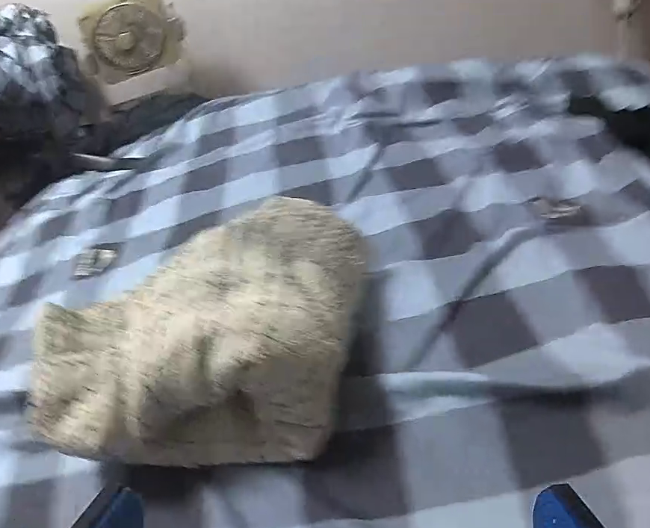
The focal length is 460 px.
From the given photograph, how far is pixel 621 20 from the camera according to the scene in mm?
1680

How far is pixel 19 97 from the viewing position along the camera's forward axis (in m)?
1.19

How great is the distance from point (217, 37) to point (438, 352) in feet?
6.38

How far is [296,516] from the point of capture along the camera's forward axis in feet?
0.87

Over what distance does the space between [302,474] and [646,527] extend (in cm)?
24.2

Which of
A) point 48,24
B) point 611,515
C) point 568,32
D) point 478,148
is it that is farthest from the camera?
point 568,32

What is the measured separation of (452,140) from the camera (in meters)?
0.65

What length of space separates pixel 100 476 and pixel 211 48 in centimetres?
196.8

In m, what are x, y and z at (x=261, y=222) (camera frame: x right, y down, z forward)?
(-0.048, -0.032, 0.350)

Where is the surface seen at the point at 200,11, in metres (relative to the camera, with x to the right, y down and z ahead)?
(-0.539, -1.139, 1.773)

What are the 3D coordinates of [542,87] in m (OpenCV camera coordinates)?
(0.420, -0.373, 0.805)

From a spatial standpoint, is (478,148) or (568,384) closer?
(568,384)

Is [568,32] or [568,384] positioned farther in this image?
[568,32]

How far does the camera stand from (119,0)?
4.837 ft

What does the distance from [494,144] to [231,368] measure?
51.3cm

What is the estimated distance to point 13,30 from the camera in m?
1.14

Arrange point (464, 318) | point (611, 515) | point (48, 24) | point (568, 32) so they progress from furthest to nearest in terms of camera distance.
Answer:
point (568, 32) > point (48, 24) > point (464, 318) > point (611, 515)

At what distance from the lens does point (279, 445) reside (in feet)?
0.97

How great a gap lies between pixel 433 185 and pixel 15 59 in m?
1.40

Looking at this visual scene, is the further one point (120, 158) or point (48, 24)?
point (48, 24)

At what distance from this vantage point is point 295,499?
0.906 feet

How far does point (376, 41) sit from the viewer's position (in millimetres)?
1905

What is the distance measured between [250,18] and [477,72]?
4.482 feet
